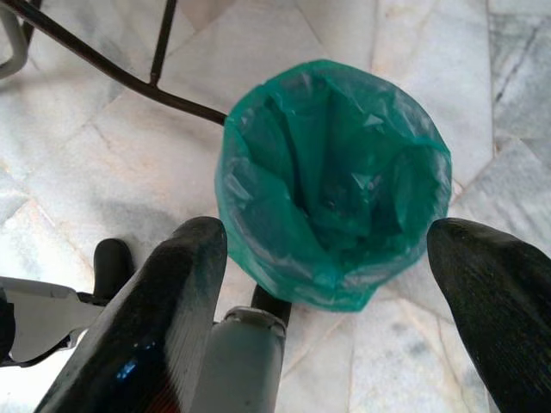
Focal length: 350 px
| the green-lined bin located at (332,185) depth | 22in. |
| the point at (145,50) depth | 30in. |
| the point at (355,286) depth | 16in. |
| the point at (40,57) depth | 30in. |
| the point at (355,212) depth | 24in. |
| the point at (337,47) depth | 30in. |
